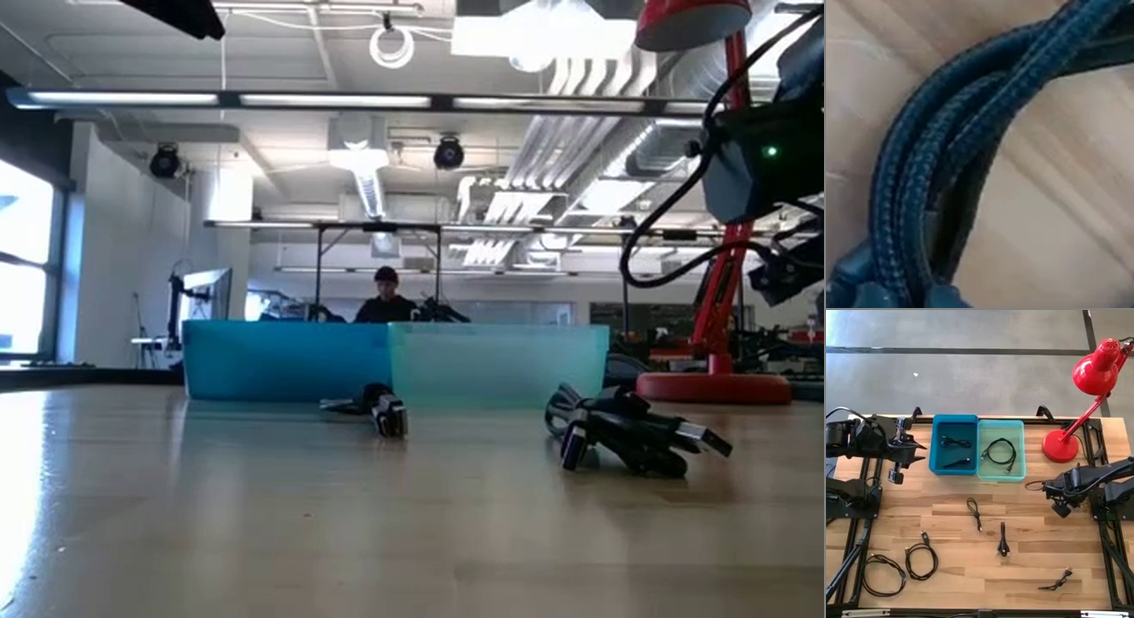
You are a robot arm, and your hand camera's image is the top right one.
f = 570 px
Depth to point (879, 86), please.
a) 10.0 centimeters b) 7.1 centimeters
a

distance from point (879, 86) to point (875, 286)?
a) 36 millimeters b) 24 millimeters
a

